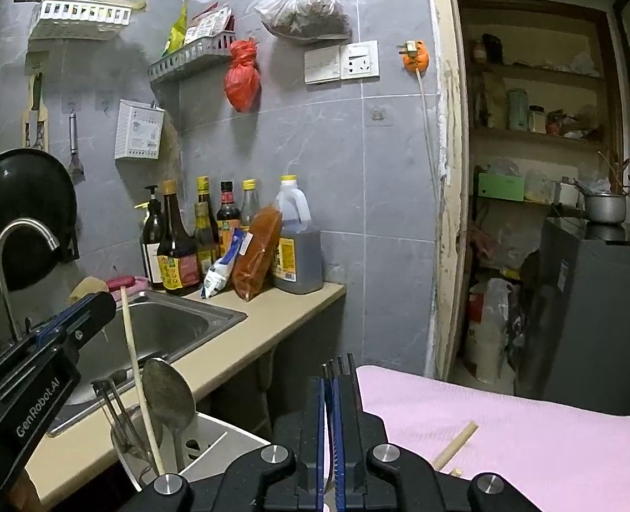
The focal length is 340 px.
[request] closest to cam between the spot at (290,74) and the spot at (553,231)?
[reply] The spot at (290,74)
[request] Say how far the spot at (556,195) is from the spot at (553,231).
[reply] Around 0.593 m
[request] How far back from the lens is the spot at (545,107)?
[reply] Around 1.438 m
